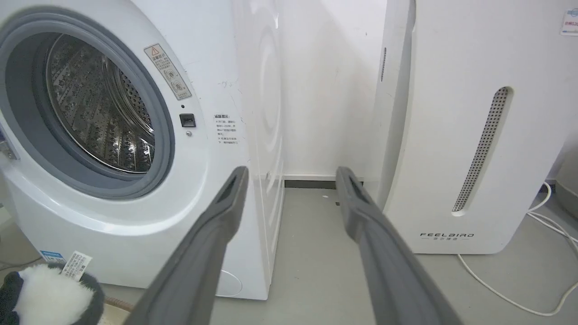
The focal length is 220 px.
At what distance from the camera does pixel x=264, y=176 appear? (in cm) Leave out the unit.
47.4
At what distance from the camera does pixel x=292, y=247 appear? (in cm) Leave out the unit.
72.6
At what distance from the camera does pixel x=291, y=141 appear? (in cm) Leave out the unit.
91.3
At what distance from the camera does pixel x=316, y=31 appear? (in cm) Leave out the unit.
71.7
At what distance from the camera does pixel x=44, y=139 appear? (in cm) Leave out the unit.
43.8
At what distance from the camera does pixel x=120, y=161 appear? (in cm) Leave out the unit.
56.2
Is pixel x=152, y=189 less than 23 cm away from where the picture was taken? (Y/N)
N
